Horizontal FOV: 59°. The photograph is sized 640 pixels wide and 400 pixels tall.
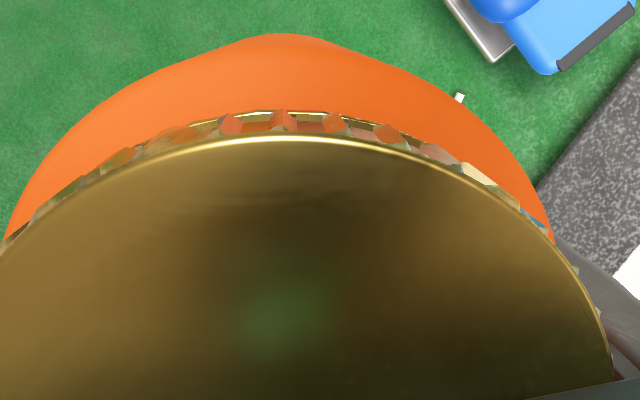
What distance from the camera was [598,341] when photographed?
2.95 inches

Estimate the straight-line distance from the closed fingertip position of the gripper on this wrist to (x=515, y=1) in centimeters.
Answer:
33.5

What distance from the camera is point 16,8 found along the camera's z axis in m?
0.481

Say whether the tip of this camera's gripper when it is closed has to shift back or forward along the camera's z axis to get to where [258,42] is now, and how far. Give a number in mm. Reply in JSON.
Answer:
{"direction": "back", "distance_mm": 91}

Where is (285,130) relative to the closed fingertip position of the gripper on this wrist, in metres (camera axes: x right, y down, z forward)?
(0.005, -0.024, -0.142)

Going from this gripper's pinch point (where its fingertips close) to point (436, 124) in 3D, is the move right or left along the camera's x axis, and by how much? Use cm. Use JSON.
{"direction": "right", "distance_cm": 2.8}

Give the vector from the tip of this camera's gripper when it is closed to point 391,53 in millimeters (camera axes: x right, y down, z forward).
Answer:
(74, -149, 303)

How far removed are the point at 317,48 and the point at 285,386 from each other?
5.4 cm

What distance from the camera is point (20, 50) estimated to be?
1.610 feet

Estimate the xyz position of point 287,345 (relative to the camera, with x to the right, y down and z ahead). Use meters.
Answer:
(-0.004, 0.019, 0.072)

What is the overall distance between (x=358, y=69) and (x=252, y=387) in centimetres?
5.2

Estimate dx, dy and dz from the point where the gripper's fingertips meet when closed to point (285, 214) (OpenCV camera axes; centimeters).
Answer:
(0.5, -1.5, -14.1)

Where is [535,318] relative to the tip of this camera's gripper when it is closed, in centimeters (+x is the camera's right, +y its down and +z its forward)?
(3.7, -0.1, -13.4)

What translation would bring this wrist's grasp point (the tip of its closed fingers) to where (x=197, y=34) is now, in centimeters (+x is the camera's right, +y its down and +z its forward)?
(-9.8, -16.1, 28.8)

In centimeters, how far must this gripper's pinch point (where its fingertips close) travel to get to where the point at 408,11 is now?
35.7

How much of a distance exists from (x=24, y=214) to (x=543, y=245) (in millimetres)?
81

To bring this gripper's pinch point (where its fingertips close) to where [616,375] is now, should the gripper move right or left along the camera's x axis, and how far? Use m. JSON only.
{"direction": "right", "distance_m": 0.058}

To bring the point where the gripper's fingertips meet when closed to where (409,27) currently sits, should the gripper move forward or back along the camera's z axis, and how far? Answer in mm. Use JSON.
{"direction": "forward", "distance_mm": 297}

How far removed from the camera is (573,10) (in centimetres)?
45.8

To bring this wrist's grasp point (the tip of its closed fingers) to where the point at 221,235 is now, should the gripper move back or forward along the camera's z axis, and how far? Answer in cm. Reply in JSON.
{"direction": "back", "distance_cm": 14.0}
